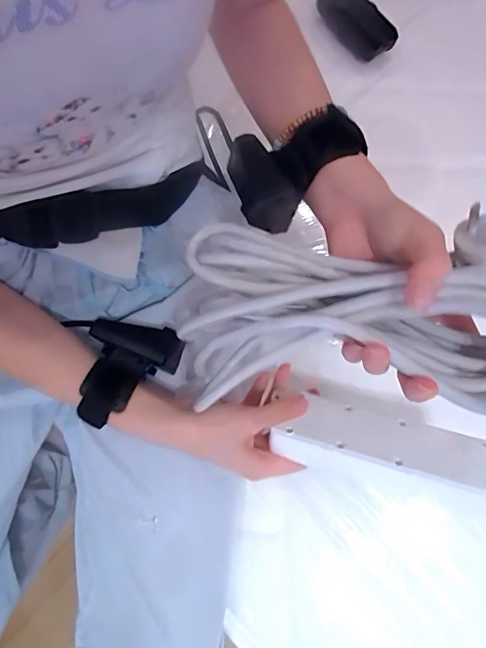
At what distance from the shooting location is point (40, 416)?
42.8 cm

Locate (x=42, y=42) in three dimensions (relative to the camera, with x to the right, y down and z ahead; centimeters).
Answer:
(-9.1, -12.7, 19.8)

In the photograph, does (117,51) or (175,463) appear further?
(175,463)

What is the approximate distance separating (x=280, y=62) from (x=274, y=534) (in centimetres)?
40.4

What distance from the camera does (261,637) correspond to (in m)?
0.397

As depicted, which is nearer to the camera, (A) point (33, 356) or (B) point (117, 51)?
(B) point (117, 51)

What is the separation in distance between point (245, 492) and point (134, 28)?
1.226 ft

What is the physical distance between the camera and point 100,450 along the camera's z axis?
1.242 ft

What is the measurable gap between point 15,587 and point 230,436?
0.350 metres

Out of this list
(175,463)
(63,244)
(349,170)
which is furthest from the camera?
(175,463)

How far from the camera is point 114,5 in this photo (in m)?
0.200

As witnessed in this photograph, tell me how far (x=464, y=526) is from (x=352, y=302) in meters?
0.290

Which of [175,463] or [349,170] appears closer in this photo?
[349,170]

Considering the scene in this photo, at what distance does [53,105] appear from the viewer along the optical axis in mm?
224

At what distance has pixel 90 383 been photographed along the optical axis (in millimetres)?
311

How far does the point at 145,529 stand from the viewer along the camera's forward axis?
0.357m

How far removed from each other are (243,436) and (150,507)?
0.106 m

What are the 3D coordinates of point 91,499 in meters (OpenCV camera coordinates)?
(-0.135, 0.157, 0.382)

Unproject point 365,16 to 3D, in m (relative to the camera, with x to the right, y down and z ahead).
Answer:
(0.150, -0.376, 0.538)

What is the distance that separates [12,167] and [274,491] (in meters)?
0.346

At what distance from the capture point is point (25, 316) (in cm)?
33.0

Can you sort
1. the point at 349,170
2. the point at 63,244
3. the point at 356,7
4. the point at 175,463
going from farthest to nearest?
the point at 356,7
the point at 175,463
the point at 63,244
the point at 349,170

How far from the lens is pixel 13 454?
1.340ft
